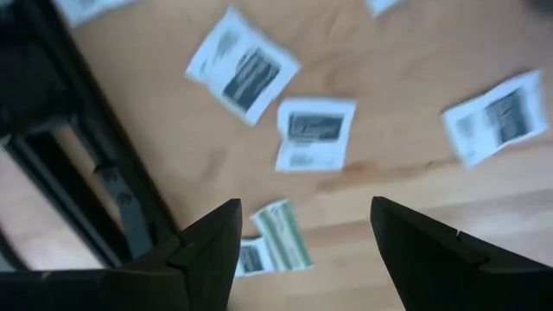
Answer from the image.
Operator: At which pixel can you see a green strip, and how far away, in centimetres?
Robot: (285, 240), 25.0cm
